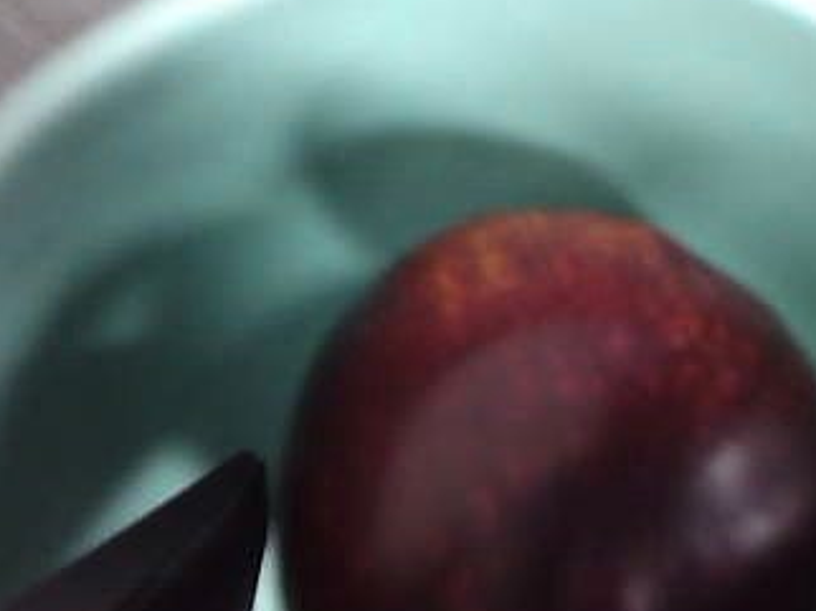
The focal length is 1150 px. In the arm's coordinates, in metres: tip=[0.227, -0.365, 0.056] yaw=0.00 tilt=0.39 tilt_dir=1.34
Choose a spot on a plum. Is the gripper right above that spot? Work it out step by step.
Plum: at (561, 510)
Spot straight below the gripper: (576, 480)
Offset right in the picture ≈ -0.004 m
Offset up in the picture ≈ 0.003 m
Picture right, in the arm's axes = (cos(yaw), sin(yaw)) = (cos(0.00), sin(0.00)) = (1.000, 0.000)
Picture up, in the arm's axes = (-sin(yaw), cos(yaw)) = (0.000, 1.000)
Move = offset right × picture right + offset up × picture up = -0.004 × (1.000, 0.000) + 0.003 × (0.000, 1.000) = (-0.004, 0.003) m
New position = tip + move = (0.227, -0.365) + (-0.004, 0.003) = (0.223, -0.362) m
Distance to move = √((-0.004)² + 0.003²) = 0.005 m
Lined up (within 0.02 m)? 0.005 < 0.02, so yes
